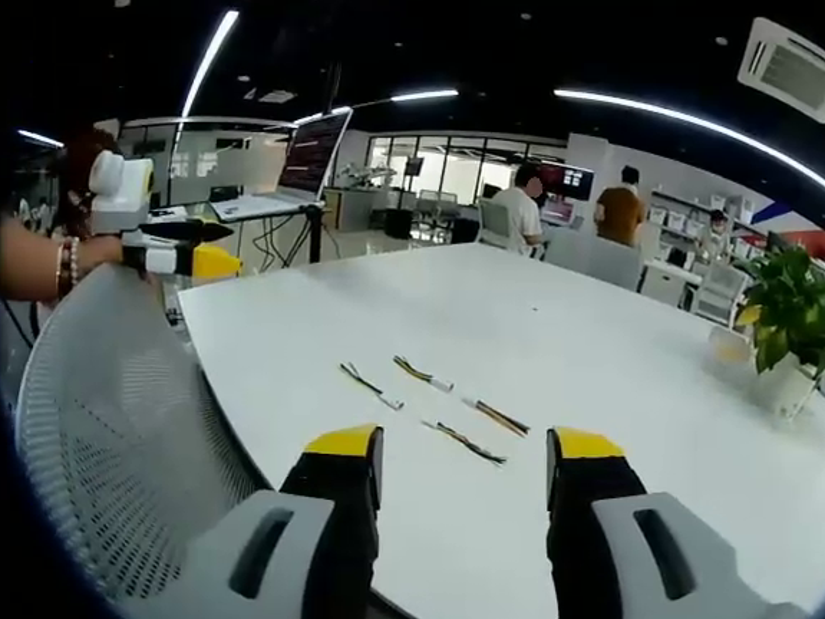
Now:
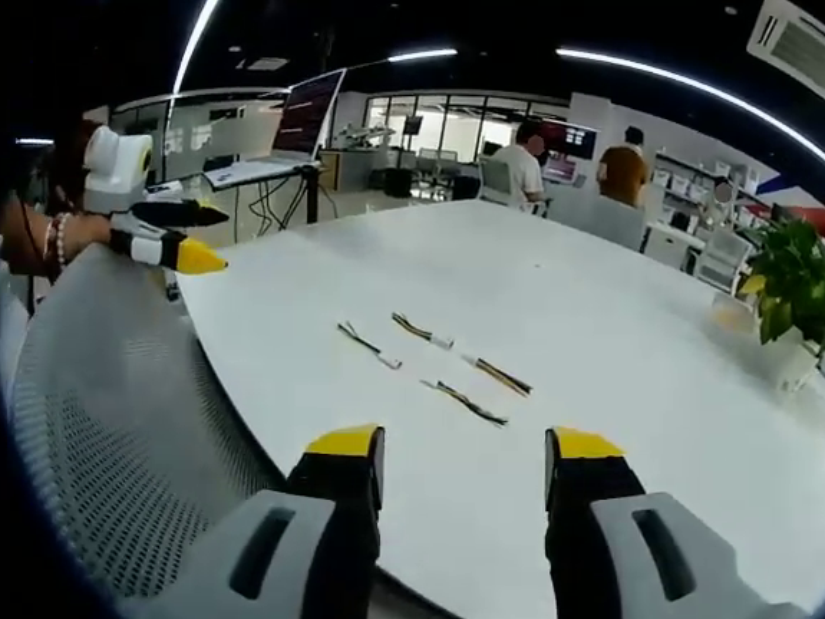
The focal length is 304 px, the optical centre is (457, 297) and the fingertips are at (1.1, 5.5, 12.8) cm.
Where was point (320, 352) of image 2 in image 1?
[321, 390]
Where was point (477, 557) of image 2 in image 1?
[474, 586]
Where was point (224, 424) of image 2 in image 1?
[226, 452]
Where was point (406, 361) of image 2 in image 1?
[407, 402]
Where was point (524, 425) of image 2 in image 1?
[521, 462]
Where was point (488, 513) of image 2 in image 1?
[486, 545]
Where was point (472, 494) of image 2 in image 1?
[471, 528]
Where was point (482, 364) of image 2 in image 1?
[481, 406]
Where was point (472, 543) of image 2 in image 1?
[470, 572]
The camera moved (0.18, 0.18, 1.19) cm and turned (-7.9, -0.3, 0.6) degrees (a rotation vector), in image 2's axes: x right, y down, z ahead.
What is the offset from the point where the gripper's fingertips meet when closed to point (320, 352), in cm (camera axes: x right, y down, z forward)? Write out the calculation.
Same point in image 1: (321, 390)
Lens distortion: too large to triangulate
Depth ≈ 29.7 cm
Right of the camera ≈ -14.6 cm
Down from the camera ≈ 5.8 cm
From the fingertips = (right, down, depth) − fingertips = (-14.6, 5.8, 29.7) − (1.1, 5.5, 12.8) = (-15.7, 0.3, 16.9) cm
Would closing now pinch that exact spot? no
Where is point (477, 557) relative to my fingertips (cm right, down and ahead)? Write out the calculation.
Same point in image 1: (474, 586)
Lens distortion: too large to triangulate
Depth ≈ 14.3 cm
Right of the camera ≈ 1.3 cm
Down from the camera ≈ 16.9 cm
From the fingertips = (right, down, depth) − fingertips = (1.3, 16.9, 14.3) − (1.1, 5.5, 12.8) = (0.2, 11.4, 1.5) cm
Would closing now pinch that exact spot? no
